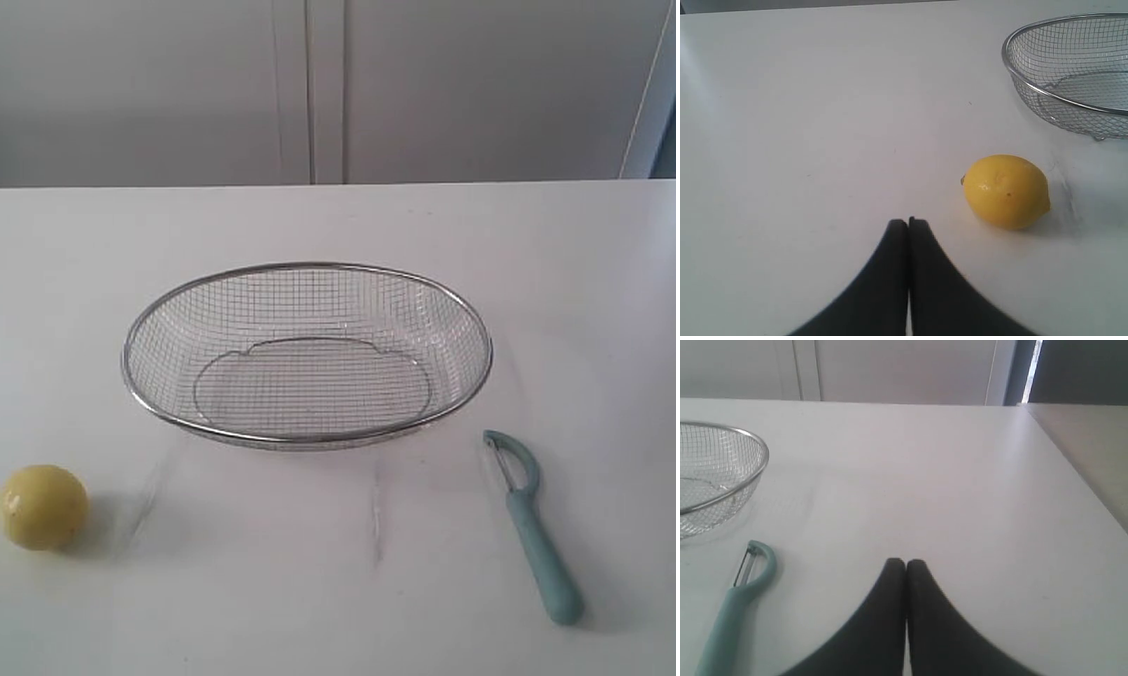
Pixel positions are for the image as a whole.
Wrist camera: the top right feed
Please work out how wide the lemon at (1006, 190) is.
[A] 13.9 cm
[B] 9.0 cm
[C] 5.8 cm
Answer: C
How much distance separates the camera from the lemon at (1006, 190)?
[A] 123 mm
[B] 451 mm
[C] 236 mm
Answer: C
